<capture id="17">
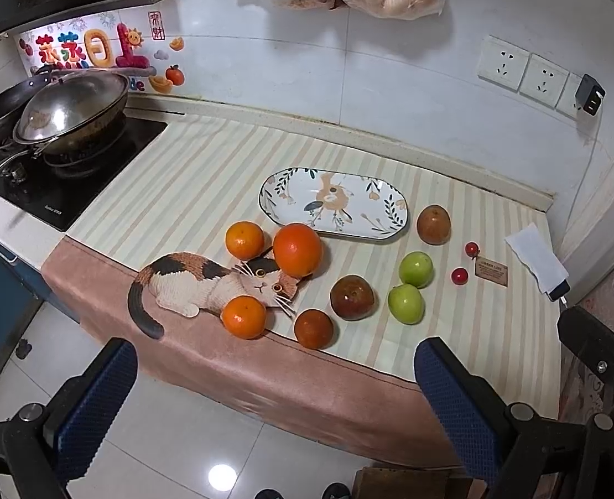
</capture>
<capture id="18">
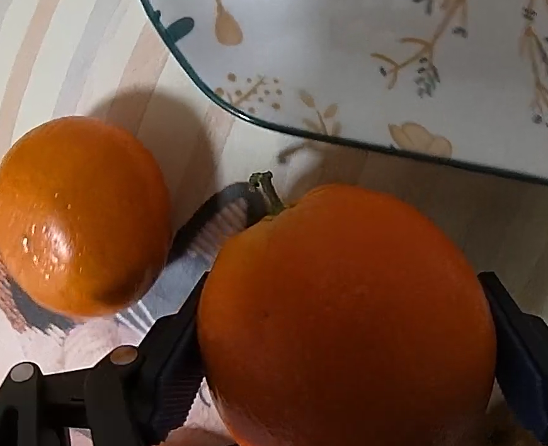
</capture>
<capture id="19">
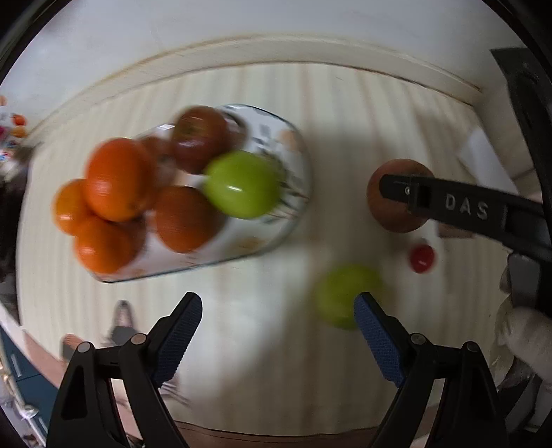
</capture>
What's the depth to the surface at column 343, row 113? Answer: 229 mm
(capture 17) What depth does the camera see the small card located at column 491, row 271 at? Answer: 578 mm
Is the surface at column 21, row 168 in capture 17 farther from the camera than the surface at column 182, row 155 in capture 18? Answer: yep
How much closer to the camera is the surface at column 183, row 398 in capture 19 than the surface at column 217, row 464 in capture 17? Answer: 817 mm
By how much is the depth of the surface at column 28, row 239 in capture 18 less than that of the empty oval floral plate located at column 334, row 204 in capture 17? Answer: 556 mm
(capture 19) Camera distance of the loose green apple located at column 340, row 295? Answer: 142 mm
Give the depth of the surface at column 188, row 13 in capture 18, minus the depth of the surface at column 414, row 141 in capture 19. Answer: -128 mm
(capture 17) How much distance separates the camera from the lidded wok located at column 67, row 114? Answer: 556 mm
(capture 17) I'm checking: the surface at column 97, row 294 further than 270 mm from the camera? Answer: yep
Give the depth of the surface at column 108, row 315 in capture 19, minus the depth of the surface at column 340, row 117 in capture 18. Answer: 95 mm
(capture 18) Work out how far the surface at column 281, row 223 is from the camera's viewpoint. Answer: 86 mm
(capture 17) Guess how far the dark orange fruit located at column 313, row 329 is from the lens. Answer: 452 mm
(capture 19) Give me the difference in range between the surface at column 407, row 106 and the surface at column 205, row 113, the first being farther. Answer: 76 mm
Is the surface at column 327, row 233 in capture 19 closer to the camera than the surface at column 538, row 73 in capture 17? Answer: yep
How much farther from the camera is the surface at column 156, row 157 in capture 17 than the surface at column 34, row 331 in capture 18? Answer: 589 mm
